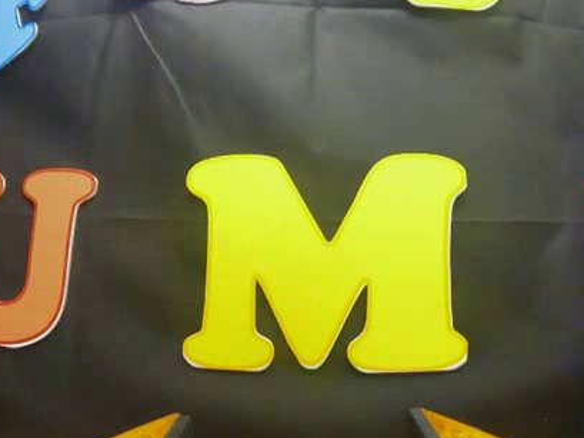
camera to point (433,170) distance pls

about 0.554 m

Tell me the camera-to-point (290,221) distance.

about 0.550 m

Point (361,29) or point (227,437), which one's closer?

point (227,437)

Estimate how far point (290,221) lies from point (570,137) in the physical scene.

about 0.424 m

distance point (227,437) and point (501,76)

about 0.678 m

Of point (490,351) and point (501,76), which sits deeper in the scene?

point (501,76)

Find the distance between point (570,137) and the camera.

about 0.562 m

